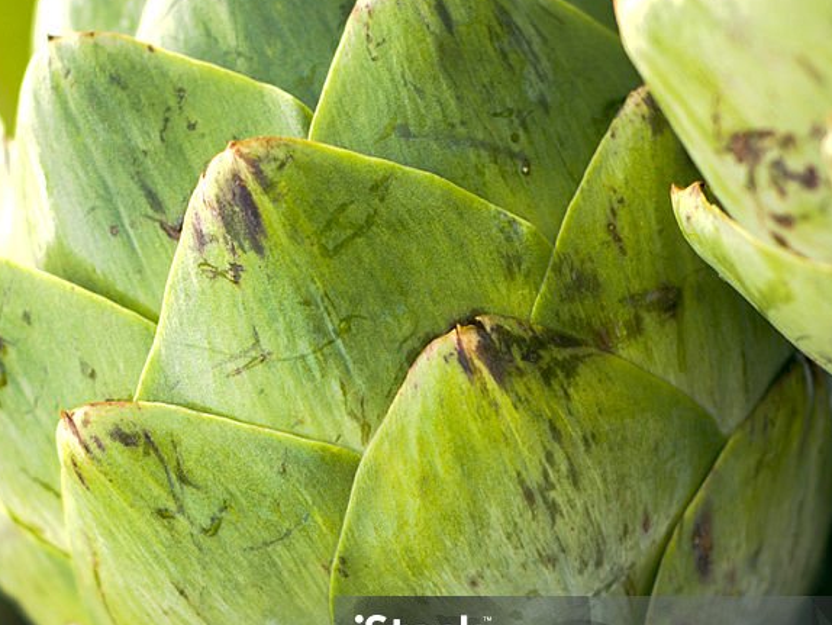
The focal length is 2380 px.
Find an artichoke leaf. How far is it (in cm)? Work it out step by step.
Position in the image: (323, 284)
Edges: (154, 342), (529, 226)
Size in the image = √((529 − 154)² + (342 − 226)²) = 393 px
Real size ≈ 4.3 cm
Depth = focal length × real size ÷ size in the image = 2380 × 4.3 ÷ 393 = 26.0 cm
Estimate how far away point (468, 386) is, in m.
0.257
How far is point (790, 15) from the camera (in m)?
0.226
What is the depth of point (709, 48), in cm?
23.2
